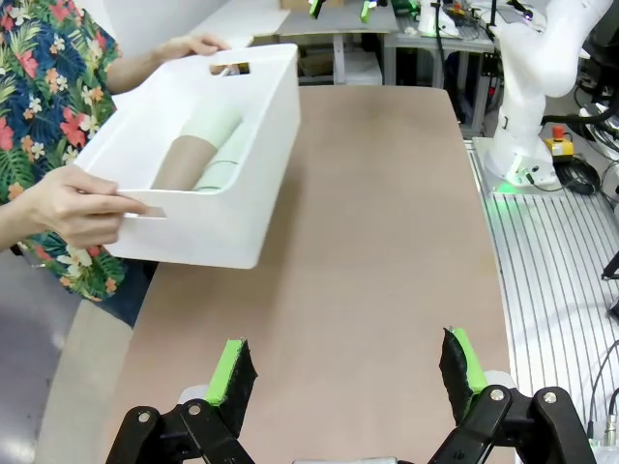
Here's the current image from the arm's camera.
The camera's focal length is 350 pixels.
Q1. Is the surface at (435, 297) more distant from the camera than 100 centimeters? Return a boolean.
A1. false

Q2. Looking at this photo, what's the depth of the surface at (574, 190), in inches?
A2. Roughly 31.6 inches from the viewpoint.

